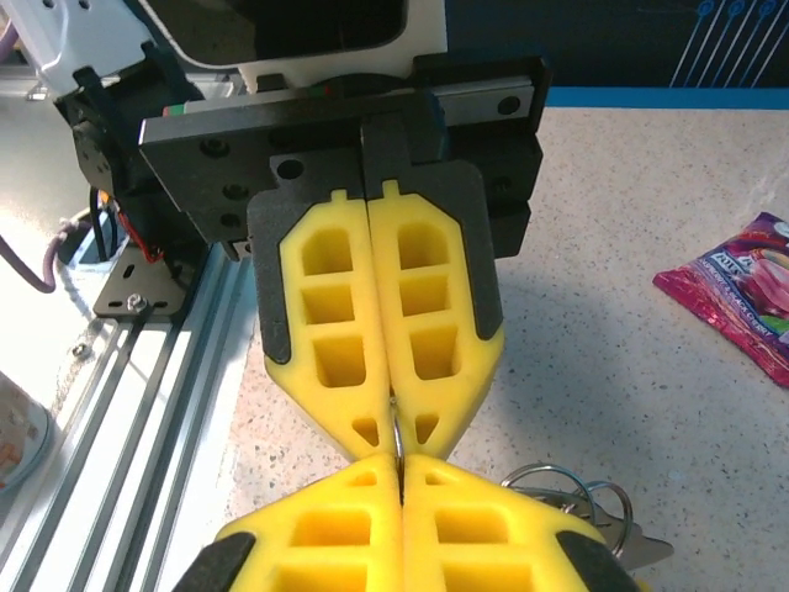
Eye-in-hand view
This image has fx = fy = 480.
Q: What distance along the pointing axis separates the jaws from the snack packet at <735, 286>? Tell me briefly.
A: Looks like 26.2 cm.
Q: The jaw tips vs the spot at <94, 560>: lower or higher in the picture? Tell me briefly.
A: In the picture, the jaw tips appear higher than the spot at <94, 560>.
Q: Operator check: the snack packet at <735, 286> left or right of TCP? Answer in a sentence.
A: I'd say right.
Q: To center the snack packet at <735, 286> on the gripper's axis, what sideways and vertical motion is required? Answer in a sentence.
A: Move the gripper 25.4 cm right and 7.8 cm down.
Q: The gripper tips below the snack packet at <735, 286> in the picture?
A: Yes.
